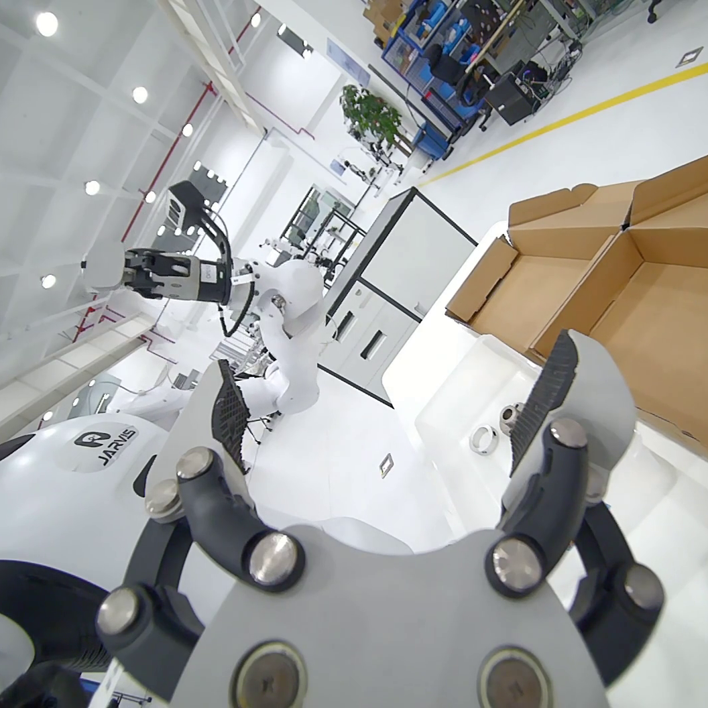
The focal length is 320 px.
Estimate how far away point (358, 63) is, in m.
4.250
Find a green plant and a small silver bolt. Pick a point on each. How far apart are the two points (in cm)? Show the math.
Green plant: at (369, 114), depth: about 488.8 cm
Small silver bolt: at (118, 611), depth: about 5.6 cm
Difference across the image: about 370.4 cm
Depth difference = 488.8 - 5.6 = 483.2 cm
Total distance = sqrt(difference across the image^2 + depth difference^2) = sqrt(370.4^2 + 483.2^2) = 608.8 cm
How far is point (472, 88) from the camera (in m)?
4.112
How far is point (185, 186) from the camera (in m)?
0.400
